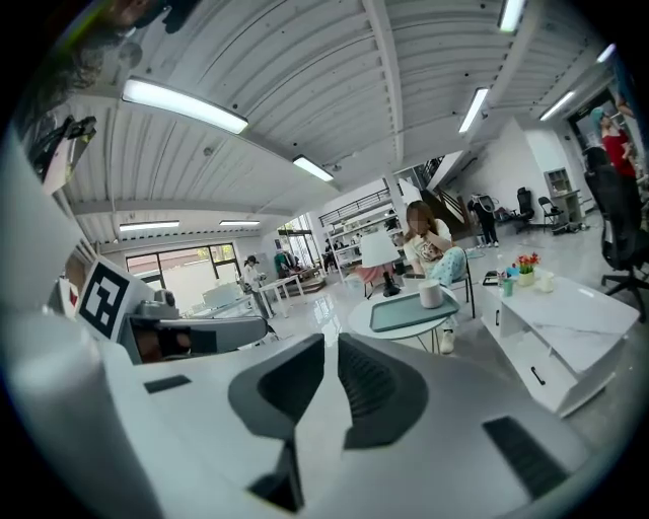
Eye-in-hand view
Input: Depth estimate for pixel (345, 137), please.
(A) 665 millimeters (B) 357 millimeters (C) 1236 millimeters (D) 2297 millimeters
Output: (D) 2297 millimeters
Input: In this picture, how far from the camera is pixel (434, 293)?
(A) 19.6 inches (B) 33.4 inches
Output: (A) 19.6 inches
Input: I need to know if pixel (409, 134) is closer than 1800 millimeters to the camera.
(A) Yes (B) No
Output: (B) No
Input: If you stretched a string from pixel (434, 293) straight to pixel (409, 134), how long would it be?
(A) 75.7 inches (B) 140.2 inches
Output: (B) 140.2 inches
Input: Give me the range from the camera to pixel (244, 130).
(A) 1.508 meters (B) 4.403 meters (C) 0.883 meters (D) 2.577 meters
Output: (A) 1.508 meters
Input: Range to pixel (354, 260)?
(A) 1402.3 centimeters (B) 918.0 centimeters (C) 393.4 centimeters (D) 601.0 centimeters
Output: (C) 393.4 centimeters
